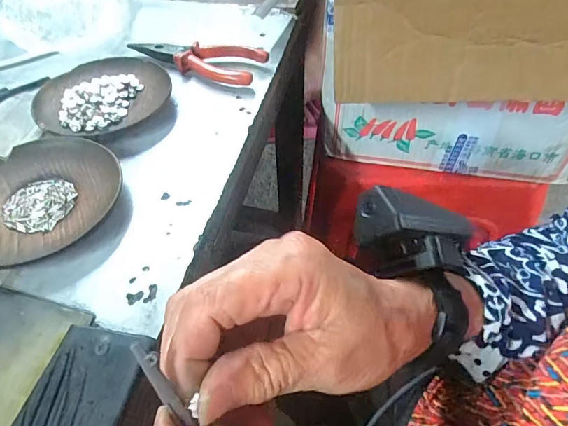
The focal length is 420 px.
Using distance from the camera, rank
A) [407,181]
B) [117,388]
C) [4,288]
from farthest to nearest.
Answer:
[407,181] → [4,288] → [117,388]

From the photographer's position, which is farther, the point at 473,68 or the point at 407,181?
the point at 407,181

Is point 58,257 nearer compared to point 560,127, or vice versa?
point 58,257

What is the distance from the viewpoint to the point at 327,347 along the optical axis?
0.16 metres

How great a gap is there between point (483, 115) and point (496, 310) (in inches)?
10.81

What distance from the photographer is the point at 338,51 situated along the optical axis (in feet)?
1.23

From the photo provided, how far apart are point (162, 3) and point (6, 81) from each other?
0.21 m

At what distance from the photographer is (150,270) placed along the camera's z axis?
0.26m

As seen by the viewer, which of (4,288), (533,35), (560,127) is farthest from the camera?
(560,127)

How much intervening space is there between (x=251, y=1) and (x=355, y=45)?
0.22 m

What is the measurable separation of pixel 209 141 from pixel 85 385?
0.20 m

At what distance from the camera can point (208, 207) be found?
297 millimetres

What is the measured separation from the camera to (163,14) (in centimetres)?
53.4

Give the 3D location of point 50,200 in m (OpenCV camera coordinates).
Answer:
(-0.166, -0.009, 0.295)

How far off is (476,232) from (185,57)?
0.42 m

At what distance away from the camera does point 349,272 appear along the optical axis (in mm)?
172

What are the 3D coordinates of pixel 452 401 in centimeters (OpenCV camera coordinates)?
(11.0, 12.3, 27.2)

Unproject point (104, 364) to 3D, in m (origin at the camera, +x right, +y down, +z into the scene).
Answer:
(-0.092, 0.077, 0.213)

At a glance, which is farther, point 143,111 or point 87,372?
point 143,111

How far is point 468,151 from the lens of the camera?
1.544ft

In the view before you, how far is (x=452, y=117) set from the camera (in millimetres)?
440

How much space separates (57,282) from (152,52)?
0.26m

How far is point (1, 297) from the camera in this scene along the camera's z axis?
25.0 cm
